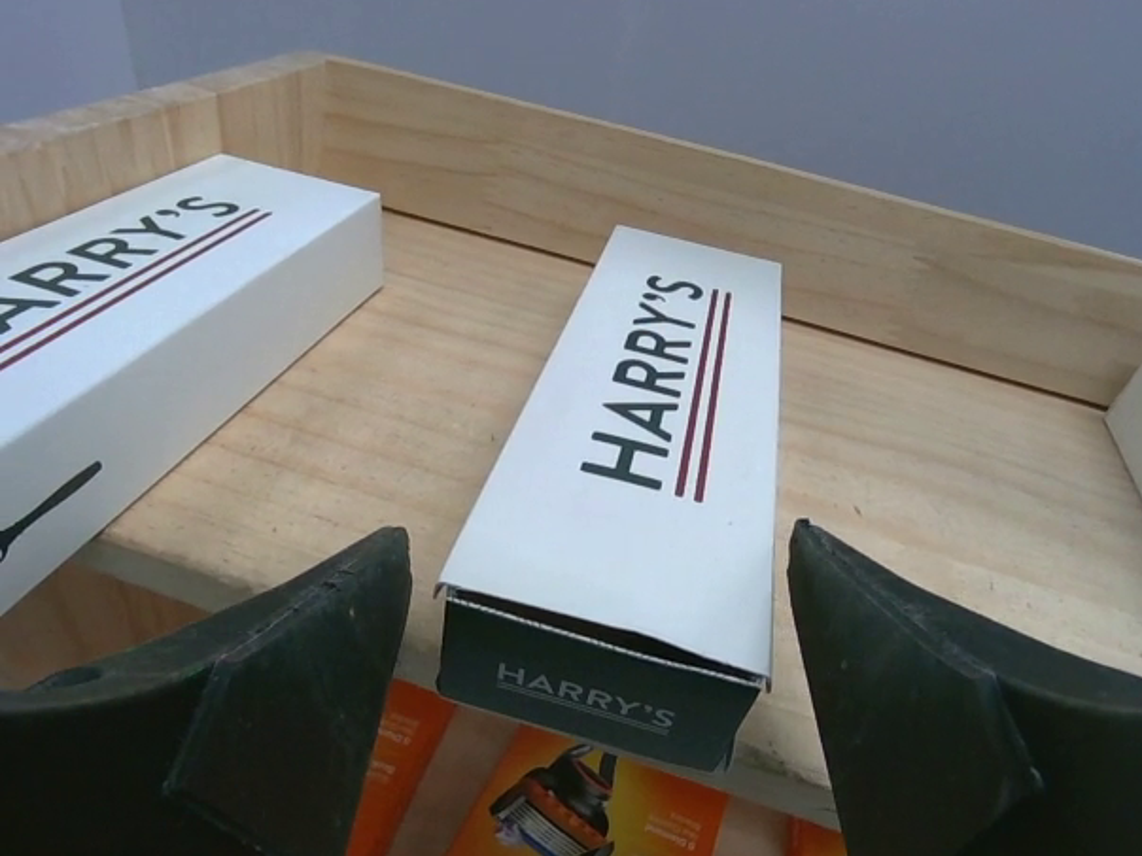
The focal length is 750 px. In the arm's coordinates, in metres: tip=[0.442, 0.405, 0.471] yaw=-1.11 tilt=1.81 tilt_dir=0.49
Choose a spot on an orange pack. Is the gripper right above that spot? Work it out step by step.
Orange pack: pixel (570, 817)
Going straight down, the gripper lands at: (598, 544)
Offset right in the image ~ 0.016 m (as if seen from straight overhead; perspective puts the point's pixel left of the landing spot)
Offset up in the image ~ 0.053 m (as if seen from straight overhead; perspective puts the point's pixel below the landing spot)
Image right, in the arm's axes = (cos(yaw), sin(yaw)) = (cos(-1.11), sin(-1.11)) = (0.445, -0.896)
Image up, in the arm's axes = (-sin(yaw), cos(yaw)) = (0.896, 0.445)
Move = offset right * image right + offset up * image up = 0.016 * (0.445, -0.896) + 0.053 * (0.896, 0.445) = (0.055, 0.009) m
Target = tip + move = (0.442, 0.405) + (0.055, 0.009) = (0.497, 0.414) m
Length of the move = sqrt(0.055**2 + 0.009**2) = 0.056 m
Lined up (within 0.02 m)? 0.056 >= 0.02, so no
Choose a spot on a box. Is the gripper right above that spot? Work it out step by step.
Box: pixel (154, 307)
Going straight down, the gripper lands at: (598, 544)
Offset right in the image ~ -0.104 m
Offset up in the image ~ 0.044 m
Image right, in the arm's axes = (cos(yaw), sin(yaw)) = (cos(-1.11), sin(-1.11)) = (0.445, -0.896)
Image up, in the arm's axes = (-sin(yaw), cos(yaw)) = (0.896, 0.445)
Move = offset right * image right + offset up * image up = -0.104 * (0.445, -0.896) + 0.044 * (0.896, 0.445) = (-0.007, 0.113) m
Target = tip + move = (0.442, 0.405) + (-0.007, 0.113) = (0.435, 0.518) m
Length of the move = sqrt((-0.007)**2 + 0.113**2) = 0.113 m
Lined up (within 0.02 m)? 0.113 >= 0.02, so no
